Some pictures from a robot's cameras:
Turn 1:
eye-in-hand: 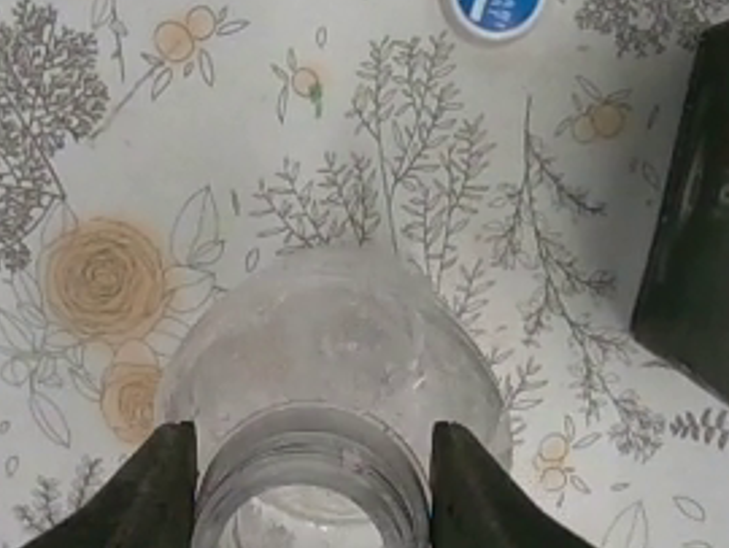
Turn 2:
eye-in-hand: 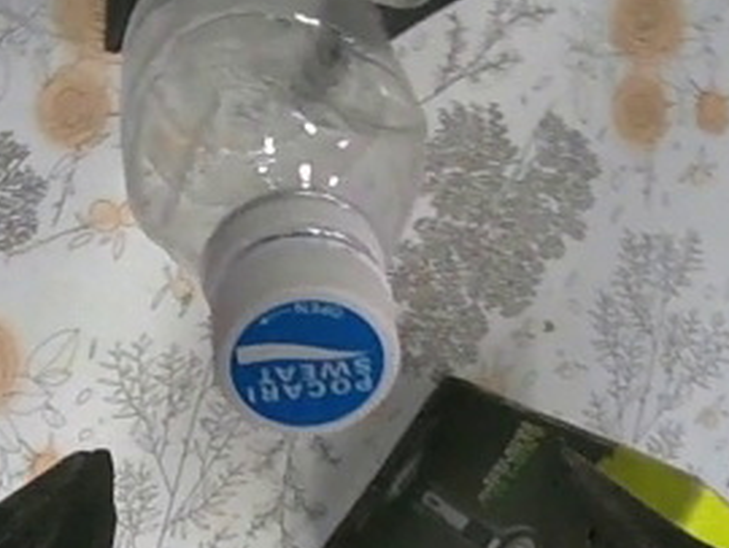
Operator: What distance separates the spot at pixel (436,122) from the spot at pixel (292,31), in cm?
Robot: About 25.7 centimeters.
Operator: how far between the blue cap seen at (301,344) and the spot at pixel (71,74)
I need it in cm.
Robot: I get 27.5 centimeters.
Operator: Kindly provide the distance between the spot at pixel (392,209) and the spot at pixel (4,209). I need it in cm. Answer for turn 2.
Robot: Looks like 24.2 centimeters.
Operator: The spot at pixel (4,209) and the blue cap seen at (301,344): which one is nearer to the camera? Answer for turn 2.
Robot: Going with the blue cap seen at (301,344).
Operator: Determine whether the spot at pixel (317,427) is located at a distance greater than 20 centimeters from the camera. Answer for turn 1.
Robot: no
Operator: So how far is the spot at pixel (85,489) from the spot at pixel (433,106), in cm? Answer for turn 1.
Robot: 16.7 centimeters
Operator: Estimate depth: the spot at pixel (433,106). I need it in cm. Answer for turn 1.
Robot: The spot at pixel (433,106) sits about 33.1 centimeters away.
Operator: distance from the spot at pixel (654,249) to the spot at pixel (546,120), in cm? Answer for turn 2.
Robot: Looks like 8.2 centimeters.
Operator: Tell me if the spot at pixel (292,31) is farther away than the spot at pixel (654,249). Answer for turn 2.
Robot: no
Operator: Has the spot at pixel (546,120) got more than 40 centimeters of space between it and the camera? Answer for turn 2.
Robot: yes
